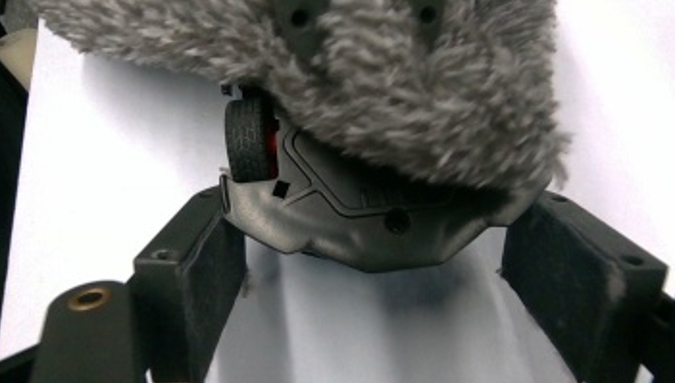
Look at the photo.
What's the z-distance of the grey toy car at (360, 218) from the camera, in centimetres? Round it.
7 cm
Guess how far the spot at (366, 164) is from the lens. I need it in centimetres. Round it.
7 cm
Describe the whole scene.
Two black gripper fingers sit on either side of a dark grey plastic toy vehicle, with one black tyre showing on its left. Fuzzy grey material covers the upper part of it. The background is mostly a plain white surface.
How far away from the viewer does the spot at (93, 243) sit, in centimetres? Round it.
11 cm
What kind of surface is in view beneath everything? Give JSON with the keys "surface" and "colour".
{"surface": "smooth, plain surface", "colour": "white"}
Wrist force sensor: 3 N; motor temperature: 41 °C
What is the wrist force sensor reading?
The wrist force sensor reads 3 N.
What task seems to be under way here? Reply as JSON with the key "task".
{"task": "gripping or handling a dark toy vehicle that is partly covered by fuzzy grey material"}
Figure out whether the spot at (12, 154) or the spot at (47, 170) is nearer the camera.
The spot at (47, 170)
